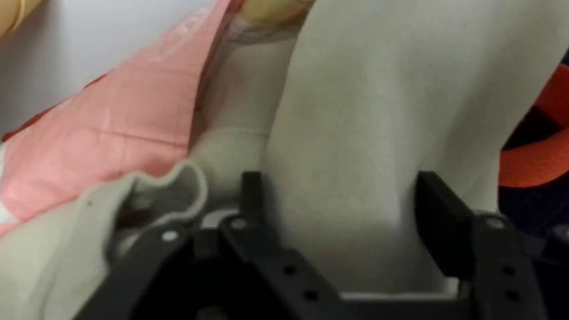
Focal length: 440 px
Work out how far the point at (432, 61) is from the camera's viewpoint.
Approximately 15.2 cm.
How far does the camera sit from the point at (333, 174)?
Approximately 14.5 cm.
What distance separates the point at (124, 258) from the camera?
Approximately 10.5 cm.
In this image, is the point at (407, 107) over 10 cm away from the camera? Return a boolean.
True
